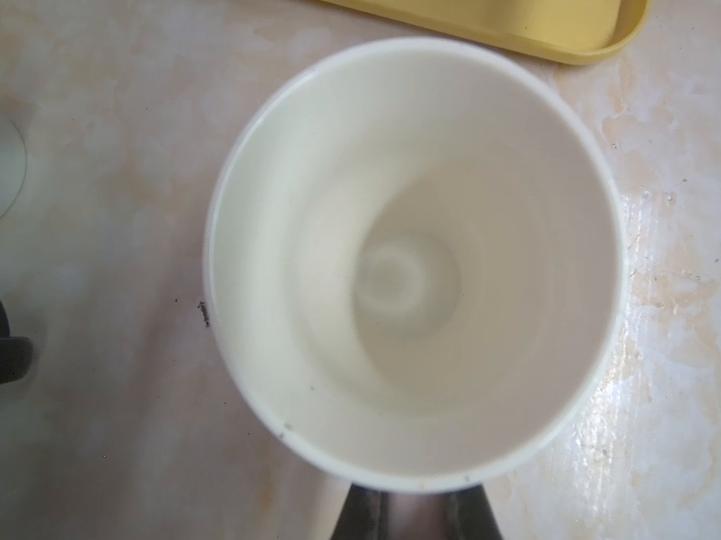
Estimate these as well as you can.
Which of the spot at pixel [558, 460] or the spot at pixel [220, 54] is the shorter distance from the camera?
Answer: The spot at pixel [558, 460]
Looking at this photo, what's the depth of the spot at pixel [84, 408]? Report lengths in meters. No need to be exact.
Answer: About 0.18 meters
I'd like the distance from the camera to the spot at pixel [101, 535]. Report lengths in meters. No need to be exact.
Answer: About 0.18 meters
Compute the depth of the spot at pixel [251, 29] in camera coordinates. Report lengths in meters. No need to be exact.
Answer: About 0.19 meters
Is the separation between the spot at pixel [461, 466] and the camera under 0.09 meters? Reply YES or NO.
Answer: YES
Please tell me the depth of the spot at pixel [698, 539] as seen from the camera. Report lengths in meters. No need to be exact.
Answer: About 0.13 meters
